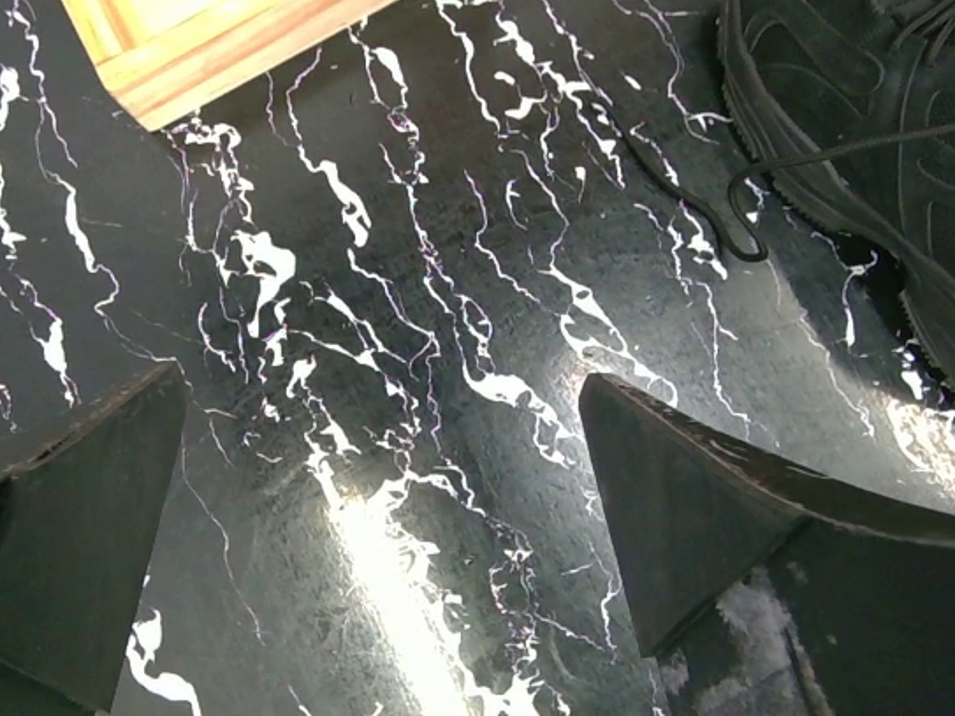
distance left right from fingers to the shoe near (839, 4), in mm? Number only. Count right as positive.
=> 200
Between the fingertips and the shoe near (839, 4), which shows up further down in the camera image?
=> the fingertips
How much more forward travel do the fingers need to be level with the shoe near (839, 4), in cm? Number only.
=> 21.7
